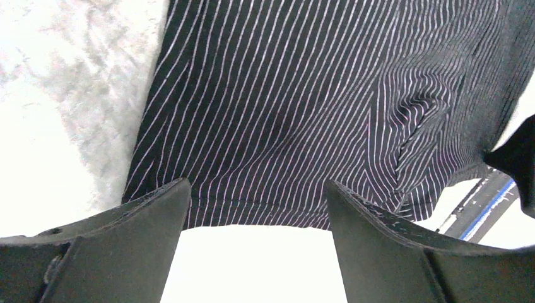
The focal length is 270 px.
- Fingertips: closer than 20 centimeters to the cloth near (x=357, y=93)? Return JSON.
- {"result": true}
